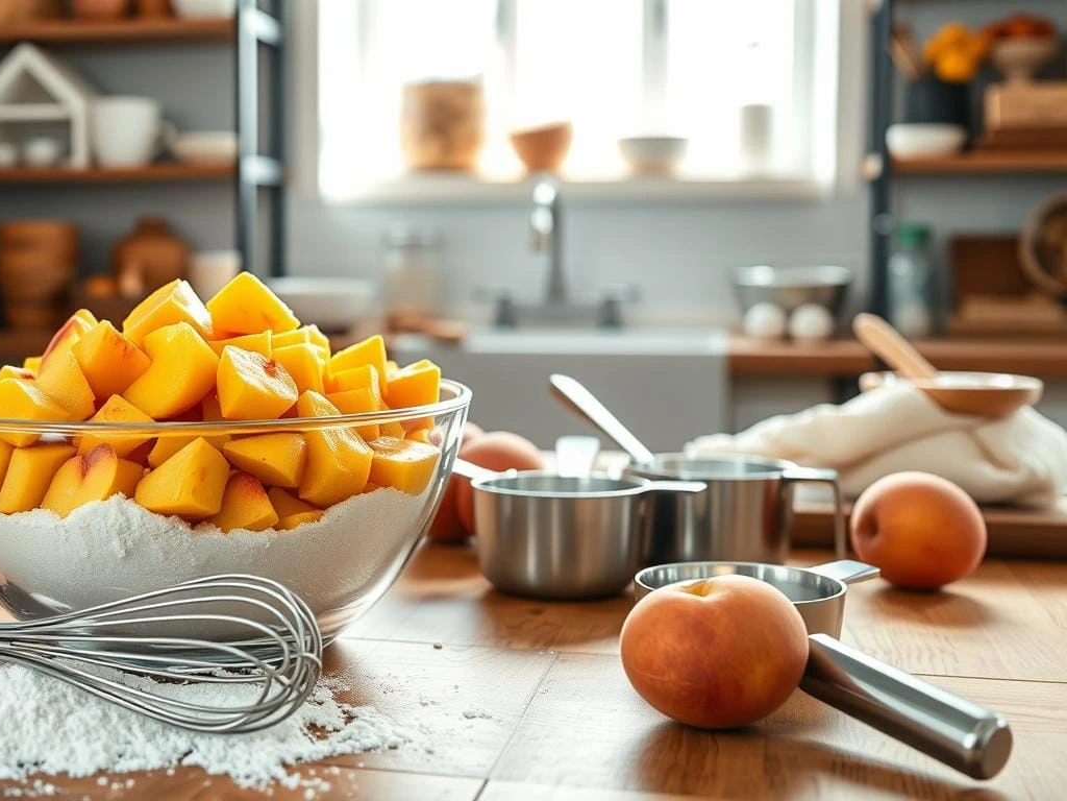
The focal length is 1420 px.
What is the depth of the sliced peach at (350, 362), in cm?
89.9
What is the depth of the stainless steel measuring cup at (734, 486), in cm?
106.1
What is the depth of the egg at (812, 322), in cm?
305.1
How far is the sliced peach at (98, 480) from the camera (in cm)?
76.5
